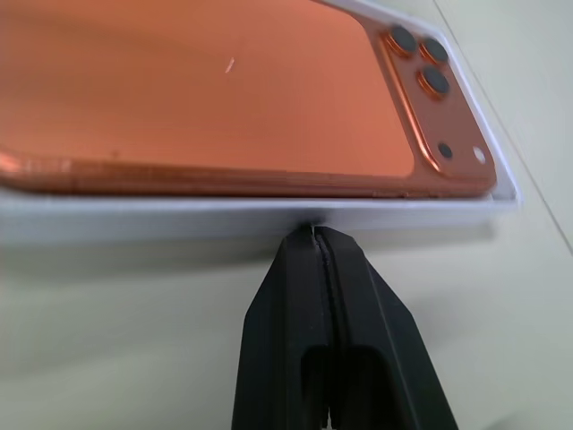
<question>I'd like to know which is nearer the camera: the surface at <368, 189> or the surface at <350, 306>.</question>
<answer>The surface at <350, 306>.</answer>
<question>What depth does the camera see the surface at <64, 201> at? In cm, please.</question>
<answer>About 6.5 cm.</answer>
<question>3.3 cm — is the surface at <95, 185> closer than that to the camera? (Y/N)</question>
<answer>N.</answer>
